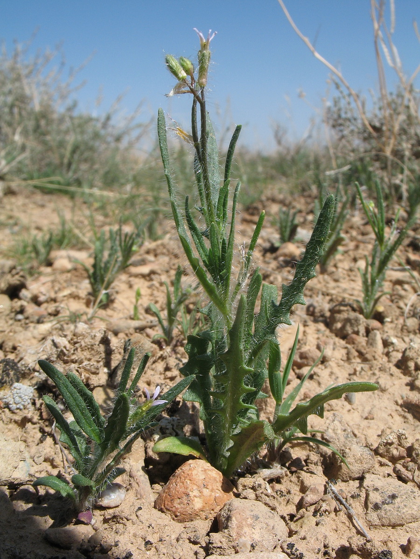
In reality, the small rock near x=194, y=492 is 1.0 in wide.
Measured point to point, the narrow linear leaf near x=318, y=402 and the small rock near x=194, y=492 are 1.9 in apart.
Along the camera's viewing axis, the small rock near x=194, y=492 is 7.3 in out.
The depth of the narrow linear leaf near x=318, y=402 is 7.2 in.
